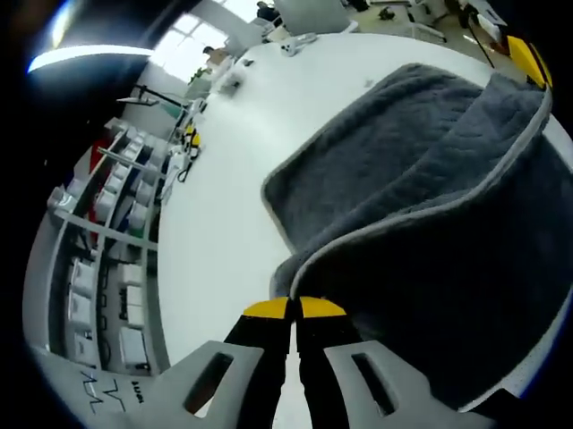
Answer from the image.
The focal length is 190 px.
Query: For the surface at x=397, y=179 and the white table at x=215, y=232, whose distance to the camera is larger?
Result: It would be the white table at x=215, y=232.
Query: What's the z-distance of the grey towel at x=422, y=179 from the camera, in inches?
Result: The grey towel at x=422, y=179 sits about 6 in away.
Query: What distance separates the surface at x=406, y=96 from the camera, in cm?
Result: The camera is 17 cm from the surface at x=406, y=96.
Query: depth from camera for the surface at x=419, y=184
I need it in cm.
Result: Roughly 15 cm.
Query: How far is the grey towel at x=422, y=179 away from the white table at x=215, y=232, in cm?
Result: Estimated: 39 cm.
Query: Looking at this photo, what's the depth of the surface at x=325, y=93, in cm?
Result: The camera is 29 cm from the surface at x=325, y=93.
